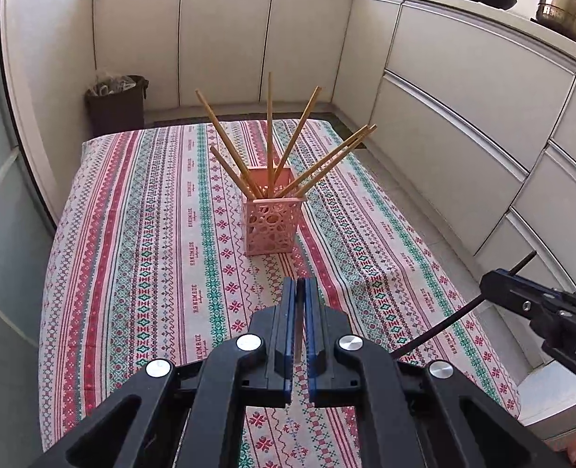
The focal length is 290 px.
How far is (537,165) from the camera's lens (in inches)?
19.81

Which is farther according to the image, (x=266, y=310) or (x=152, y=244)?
(x=152, y=244)

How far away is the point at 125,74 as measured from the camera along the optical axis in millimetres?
1006

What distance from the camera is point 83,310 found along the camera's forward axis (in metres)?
0.29

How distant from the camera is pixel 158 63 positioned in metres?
1.03

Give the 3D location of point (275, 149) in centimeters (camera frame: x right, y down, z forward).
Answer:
(-2.8, -18.1, 60.2)

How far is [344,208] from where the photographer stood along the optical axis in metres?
0.50

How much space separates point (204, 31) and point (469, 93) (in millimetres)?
1072

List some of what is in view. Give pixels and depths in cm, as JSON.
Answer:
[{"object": "pink perforated holder", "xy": [271, 221], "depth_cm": 36.4}, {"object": "striped patterned cloth", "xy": [151, 237], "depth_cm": 40.1}, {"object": "dark bin", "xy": [116, 105], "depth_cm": 87.8}]

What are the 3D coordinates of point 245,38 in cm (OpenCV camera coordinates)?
(-20.3, -87.1, 107.4)

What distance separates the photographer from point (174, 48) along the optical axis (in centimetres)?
100.4

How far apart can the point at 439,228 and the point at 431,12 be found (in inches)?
30.44

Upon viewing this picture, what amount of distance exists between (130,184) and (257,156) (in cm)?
26.0

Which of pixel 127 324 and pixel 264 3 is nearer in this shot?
pixel 127 324

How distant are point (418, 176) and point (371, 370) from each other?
3.386ft

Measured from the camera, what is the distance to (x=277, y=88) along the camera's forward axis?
1.32 metres

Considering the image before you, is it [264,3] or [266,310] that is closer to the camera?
[266,310]

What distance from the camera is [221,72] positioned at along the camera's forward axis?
3.831 ft
